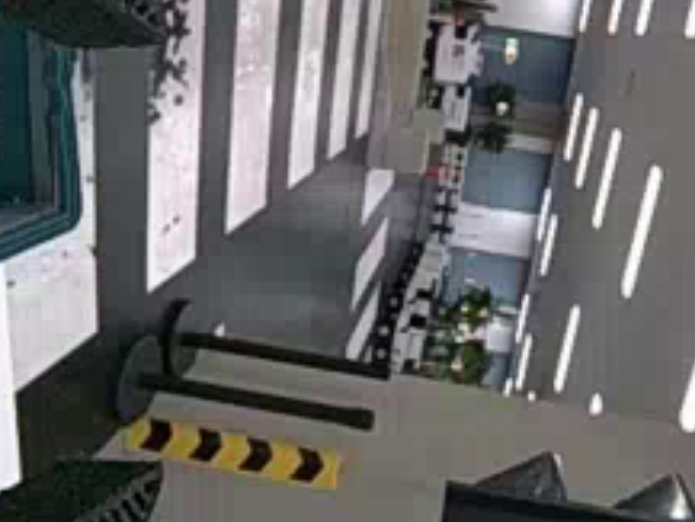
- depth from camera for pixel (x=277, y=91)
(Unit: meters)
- 3.63 meters
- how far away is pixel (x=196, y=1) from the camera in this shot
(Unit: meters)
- 2.57 meters
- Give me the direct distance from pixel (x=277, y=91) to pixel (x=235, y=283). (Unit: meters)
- 1.01 meters
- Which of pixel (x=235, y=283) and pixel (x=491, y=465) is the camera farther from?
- pixel (x=235, y=283)
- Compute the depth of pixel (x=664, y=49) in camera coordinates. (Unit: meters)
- 6.61 meters
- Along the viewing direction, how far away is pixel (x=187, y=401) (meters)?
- 2.76 meters
